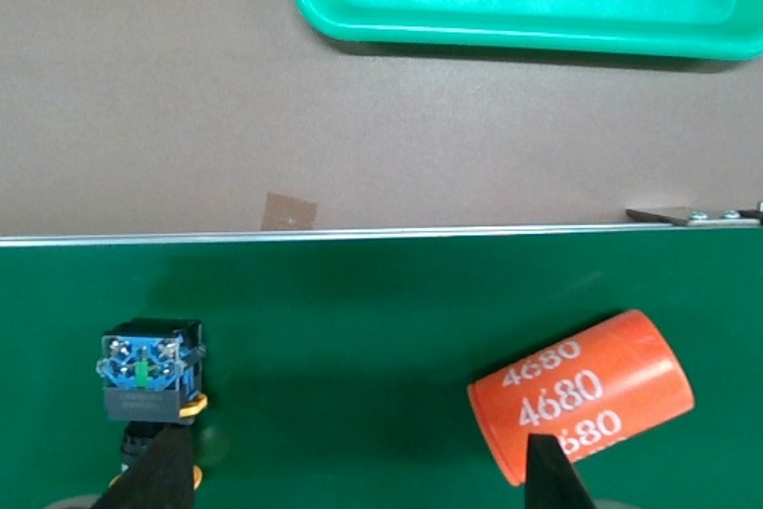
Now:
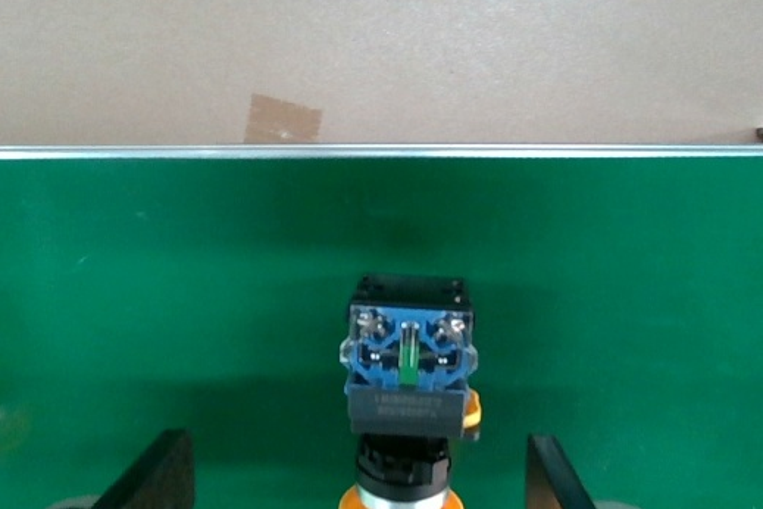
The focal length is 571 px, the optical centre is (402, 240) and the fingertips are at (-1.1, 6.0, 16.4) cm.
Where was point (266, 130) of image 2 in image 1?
[277, 218]
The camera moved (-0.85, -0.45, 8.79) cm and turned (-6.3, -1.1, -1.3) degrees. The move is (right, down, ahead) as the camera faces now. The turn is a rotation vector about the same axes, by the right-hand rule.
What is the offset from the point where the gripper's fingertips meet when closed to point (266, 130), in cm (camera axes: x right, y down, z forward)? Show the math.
Same point in image 1: (277, 218)
Lens distortion: small
With the camera's turn undone = (277, 218) rotated by (6.3, 1.1, 1.3) degrees = (288, 152)
Disparity in x = 288 - 266 = 22 px
Pixels from centre = 288 - 402 = -114 px
Depth = (focal length * move right - pixels from centre * move ahead) / disparity = (571 * (-0.85) - (-114) * 8.79) / 22 = (-485.35 - (-1002.06)) / 22 = 516.71 / 22 = 23.5 cm
Right of the camera = (x - centre x) * depth / focal length = (266 - 402) * 23.5 / 571 = -5.6 cm
Down from the camera = (y - centre y) * depth / focal length = (130 - 240) * 23.5 / 571 = -4.5 cm
Offset = (right, down, depth) - fingertips = (-5.6, -4.5, 23.5) - (-1.1, 6.0, 16.4) = (-4.5, -10.5, 7.1) cm
If I closed now, would that point be between the fingertips? no
